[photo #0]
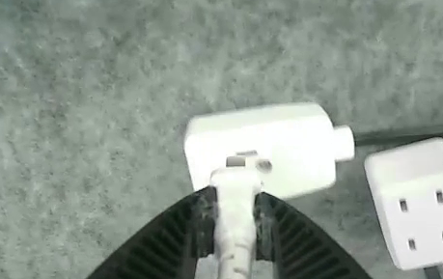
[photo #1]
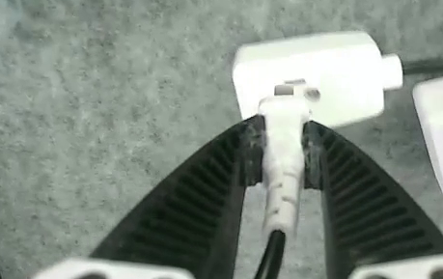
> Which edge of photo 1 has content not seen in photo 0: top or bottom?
bottom
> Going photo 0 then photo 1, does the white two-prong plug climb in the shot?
yes
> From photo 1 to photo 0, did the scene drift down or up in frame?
down
